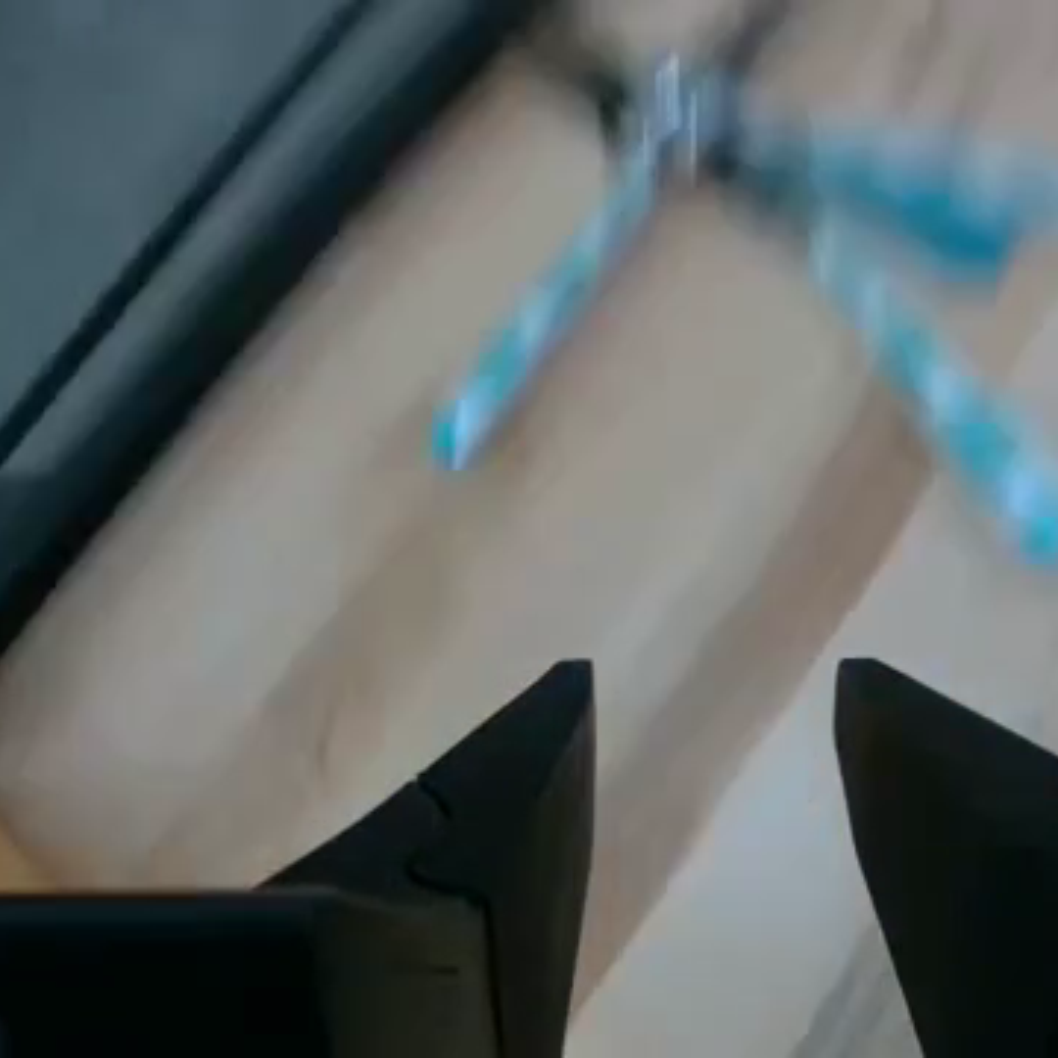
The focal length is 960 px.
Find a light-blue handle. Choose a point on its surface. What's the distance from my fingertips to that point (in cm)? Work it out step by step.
Where the fingertips would meet: pixel (718, 704), depth ≈ 11.0 cm
Light-blue handle: pixel (556, 298), depth ≈ 29.8 cm
Forward = object depth − fingertip depth = 29.8 − 11.0 = 18.8 cm
Right of the fingertips ≈ -3.3 cm
Down from the fingertips ≈ -9.4 cm
Distance = √(forward² + right² + down²) = √(18.8² + (-3.3)² + (-9.4)²) = 21.3 cm
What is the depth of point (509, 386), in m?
0.292
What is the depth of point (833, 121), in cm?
30.2
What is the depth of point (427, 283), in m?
0.323
